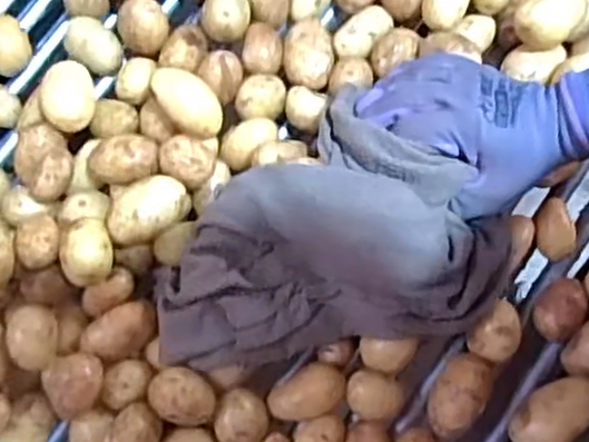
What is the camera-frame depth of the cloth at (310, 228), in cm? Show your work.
Edge pixels: (157, 277), (504, 277)
Real span parallel to the image plane ≈ 22.9 cm
Span in pixels = 504 − 157 = 347 px
Focal length ≈ 740 px
Depth = focal length × real span ÷ span in pixels = 740 × 22.9 ÷ 347 = 48.8 cm
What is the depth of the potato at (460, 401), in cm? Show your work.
Edge pixels: (480, 357), (438, 436)
Real span parallel to the image plane ≈ 6.0 cm
Span in pixels = √((480 − 438)² + (436 − 357)²) = 89 px
Depth = focal length × real span ÷ span in pixels = 740 × 6.0 ÷ 89 = 49.9 cm
